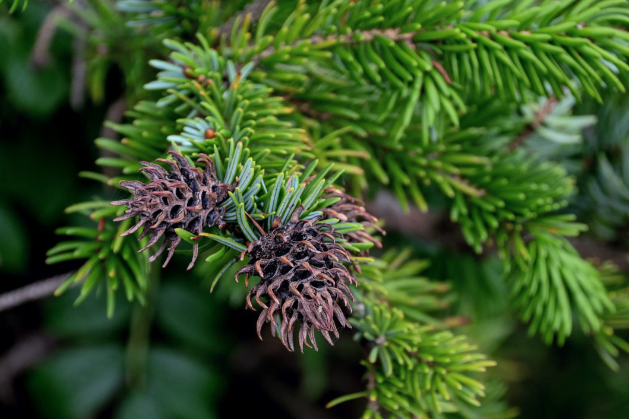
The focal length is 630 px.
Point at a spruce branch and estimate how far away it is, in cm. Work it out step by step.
Position in the image: (341, 40)
Edge pixels: (253, 57), (413, 32)
Apparent size = √((413 - 253)² + (57 - 32)²) = 162 px
Actual size ≈ 7.0 cm
Depth = focal length · actual size / apparent size = 630 · 7.0 / 162 = 27.2 cm
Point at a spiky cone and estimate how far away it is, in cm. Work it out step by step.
Position in the image: (299, 281)
Edge pixels: (291, 215), (312, 347)
Apparent size = √((312 - 291)² + (347 - 215)²) = 134 px
Actual size ≈ 4.6 cm
Depth = focal length · actual size / apparent size = 630 · 4.6 / 134 = 21.6 cm
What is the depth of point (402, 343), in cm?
25.8
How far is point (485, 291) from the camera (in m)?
0.39
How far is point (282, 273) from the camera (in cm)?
21.8
